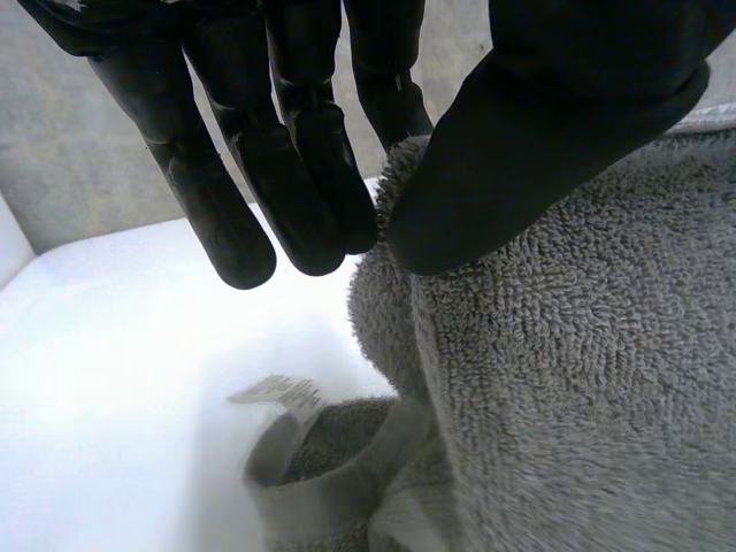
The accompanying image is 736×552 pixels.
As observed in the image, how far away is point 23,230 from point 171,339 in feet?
1.324

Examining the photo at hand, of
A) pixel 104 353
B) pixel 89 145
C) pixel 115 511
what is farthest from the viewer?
pixel 89 145

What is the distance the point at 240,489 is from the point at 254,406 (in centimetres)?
5.9

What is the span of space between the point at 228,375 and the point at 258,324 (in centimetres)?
6.1

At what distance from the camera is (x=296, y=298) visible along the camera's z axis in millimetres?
389

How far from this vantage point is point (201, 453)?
0.822 ft

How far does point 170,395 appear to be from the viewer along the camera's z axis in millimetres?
298

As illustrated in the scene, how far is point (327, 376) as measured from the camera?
294 mm

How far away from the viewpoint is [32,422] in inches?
11.61

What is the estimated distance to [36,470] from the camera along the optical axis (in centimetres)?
25.7

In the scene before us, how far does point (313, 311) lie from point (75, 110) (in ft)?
1.442

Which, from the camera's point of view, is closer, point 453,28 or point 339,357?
point 339,357

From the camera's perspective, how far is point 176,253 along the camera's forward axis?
1.703 ft

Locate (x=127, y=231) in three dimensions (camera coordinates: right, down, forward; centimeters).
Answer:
(-33.7, -6.7, 62.6)

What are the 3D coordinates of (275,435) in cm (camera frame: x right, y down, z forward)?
(-5.3, 8.8, 25.4)

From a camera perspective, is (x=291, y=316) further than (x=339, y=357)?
Yes

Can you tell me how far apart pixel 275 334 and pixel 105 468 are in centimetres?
13.8

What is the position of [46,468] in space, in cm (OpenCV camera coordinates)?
(-18.6, 10.9, 25.8)

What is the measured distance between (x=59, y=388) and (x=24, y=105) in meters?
0.411

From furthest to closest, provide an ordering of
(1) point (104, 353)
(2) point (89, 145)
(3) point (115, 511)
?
(2) point (89, 145)
(1) point (104, 353)
(3) point (115, 511)

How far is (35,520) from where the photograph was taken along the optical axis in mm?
228

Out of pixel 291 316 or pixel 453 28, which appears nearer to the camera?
pixel 291 316

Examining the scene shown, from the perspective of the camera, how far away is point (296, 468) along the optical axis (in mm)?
229
